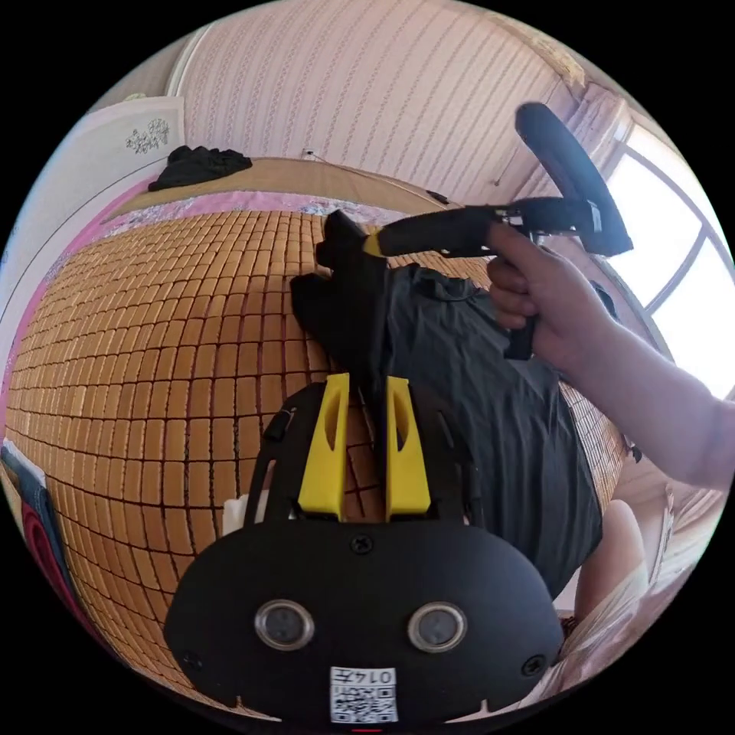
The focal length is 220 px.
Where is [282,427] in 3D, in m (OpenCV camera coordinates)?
(-0.036, 0.021, 0.084)

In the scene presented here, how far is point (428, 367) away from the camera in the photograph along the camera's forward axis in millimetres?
270

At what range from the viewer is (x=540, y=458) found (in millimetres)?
241

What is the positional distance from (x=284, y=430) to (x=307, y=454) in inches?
0.62

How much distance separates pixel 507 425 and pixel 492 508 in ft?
0.391

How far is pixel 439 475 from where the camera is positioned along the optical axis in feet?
0.225

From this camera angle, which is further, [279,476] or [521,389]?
[521,389]

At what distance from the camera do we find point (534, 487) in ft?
0.706

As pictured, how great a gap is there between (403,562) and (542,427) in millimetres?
359

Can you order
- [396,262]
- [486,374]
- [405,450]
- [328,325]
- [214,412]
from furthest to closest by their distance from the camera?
[396,262], [486,374], [328,325], [214,412], [405,450]

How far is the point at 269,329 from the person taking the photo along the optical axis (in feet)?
0.732

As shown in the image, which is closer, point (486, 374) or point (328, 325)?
point (328, 325)

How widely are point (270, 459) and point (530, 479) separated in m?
0.311

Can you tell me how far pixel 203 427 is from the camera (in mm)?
154

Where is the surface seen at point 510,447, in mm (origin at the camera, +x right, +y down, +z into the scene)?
(184, 93, 239)

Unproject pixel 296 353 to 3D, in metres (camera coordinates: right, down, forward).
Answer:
(-0.078, -0.024, 0.220)

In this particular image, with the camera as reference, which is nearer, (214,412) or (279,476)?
(279,476)

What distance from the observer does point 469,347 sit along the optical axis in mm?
323

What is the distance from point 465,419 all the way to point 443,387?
0.048 meters

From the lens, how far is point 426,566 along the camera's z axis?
4.0 centimetres

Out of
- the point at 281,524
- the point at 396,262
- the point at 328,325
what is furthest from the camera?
the point at 396,262

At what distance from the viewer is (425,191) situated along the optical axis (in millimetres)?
1083

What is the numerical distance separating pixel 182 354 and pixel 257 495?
207mm
